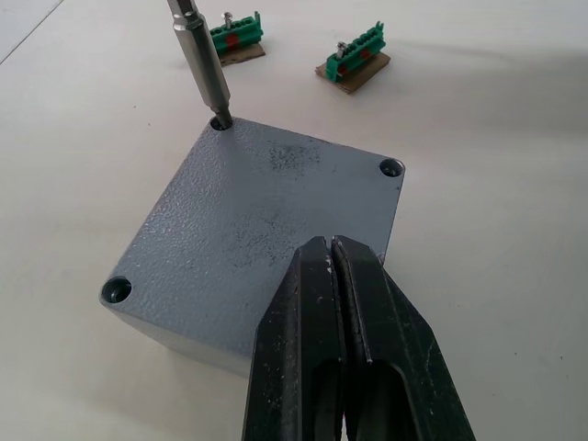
**Question:** Tell me the distance between the camera and the lid at pixel [267, 220].
(a) 111 millimeters
(b) 168 millimeters
(c) 73 millimeters
**Answer:** a

**Question:** The surface at [297, 77] or the surface at [194, 50], farther from camera?
(a) the surface at [297, 77]
(b) the surface at [194, 50]
**Answer:** a

**Question:** So how far away from us is the surface at [396, 195] in this picture?
(a) 183 millimeters
(b) 117 millimeters
**Answer:** b

**Question:** Give an estimate of the distance between the surface at [194, 50] and the lid at pixel [267, 220].
(a) 96 millimeters
(b) 56 millimeters
**Answer:** b

